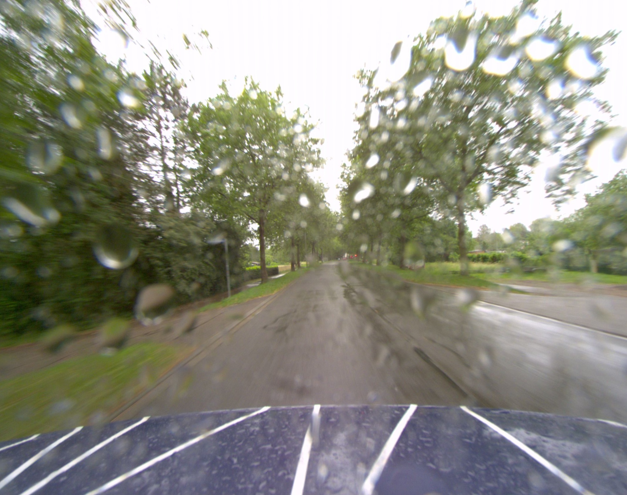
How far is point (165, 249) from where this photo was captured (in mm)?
16711

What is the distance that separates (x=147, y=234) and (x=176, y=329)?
8.43m

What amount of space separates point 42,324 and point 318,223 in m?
28.9

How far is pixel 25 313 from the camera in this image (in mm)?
12775

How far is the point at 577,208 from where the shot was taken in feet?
211

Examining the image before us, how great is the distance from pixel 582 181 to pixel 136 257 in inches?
1006

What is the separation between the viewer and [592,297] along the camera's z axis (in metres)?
12.4

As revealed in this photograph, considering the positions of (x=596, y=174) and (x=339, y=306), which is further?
(x=596, y=174)

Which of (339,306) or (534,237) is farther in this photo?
(534,237)

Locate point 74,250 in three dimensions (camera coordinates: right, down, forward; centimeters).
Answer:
(-1092, 16, 1327)

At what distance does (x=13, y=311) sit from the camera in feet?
40.4

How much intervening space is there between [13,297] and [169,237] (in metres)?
7.05

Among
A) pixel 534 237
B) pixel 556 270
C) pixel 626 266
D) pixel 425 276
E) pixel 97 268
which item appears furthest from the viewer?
pixel 534 237

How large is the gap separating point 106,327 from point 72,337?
1502 millimetres

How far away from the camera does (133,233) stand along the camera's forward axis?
13.8 metres

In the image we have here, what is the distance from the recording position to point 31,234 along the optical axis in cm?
1963

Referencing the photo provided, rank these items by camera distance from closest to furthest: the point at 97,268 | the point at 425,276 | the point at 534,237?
the point at 97,268 → the point at 425,276 → the point at 534,237

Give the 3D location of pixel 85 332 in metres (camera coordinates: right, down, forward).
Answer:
(-10.12, 3.82, 12.68)

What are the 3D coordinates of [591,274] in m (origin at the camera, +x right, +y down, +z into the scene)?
(23.78, 2.37, 23.87)

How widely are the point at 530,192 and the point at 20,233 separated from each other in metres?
30.8

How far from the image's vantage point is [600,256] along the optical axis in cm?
2785

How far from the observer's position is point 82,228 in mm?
13262

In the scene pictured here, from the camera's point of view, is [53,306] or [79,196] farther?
[79,196]
